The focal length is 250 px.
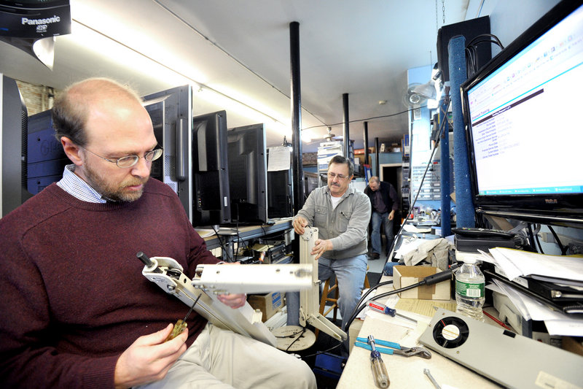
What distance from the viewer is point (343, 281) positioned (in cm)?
190

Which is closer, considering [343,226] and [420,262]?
[420,262]

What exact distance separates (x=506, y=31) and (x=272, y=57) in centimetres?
306

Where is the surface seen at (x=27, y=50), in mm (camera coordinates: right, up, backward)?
(-1353, 735, -1274)

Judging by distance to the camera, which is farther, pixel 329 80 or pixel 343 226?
pixel 329 80

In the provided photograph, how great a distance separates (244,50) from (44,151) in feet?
9.73

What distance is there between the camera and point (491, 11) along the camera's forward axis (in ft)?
5.26

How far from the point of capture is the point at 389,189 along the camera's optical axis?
482 centimetres

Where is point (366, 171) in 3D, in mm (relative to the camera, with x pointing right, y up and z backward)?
(1996, 617, -6586)

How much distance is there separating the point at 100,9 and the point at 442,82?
3.41 m

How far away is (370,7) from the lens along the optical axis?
2711 mm

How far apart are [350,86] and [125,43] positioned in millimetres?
3588

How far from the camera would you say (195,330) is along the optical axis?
858 mm

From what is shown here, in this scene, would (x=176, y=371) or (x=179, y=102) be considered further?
(x=179, y=102)

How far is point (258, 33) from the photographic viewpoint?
3146 millimetres

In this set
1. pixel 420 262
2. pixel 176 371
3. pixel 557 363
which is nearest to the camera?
pixel 557 363

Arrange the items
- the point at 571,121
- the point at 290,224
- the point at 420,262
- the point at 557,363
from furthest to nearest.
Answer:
the point at 290,224 > the point at 420,262 > the point at 571,121 > the point at 557,363

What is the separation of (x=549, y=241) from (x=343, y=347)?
1368 millimetres

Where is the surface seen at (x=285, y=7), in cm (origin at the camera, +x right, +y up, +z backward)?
(-7, 203, -271)

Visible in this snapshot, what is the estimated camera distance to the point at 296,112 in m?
2.59

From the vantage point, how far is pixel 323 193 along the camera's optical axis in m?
2.29

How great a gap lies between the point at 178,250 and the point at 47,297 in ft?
1.14

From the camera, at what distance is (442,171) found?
1619 mm
